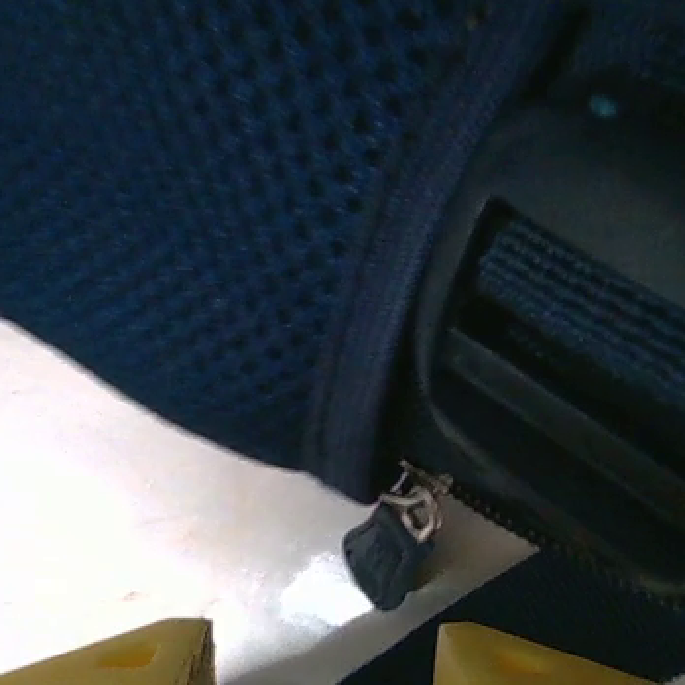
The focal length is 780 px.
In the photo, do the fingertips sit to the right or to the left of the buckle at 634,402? left
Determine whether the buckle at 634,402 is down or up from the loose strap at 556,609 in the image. up
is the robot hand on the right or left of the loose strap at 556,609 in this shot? left
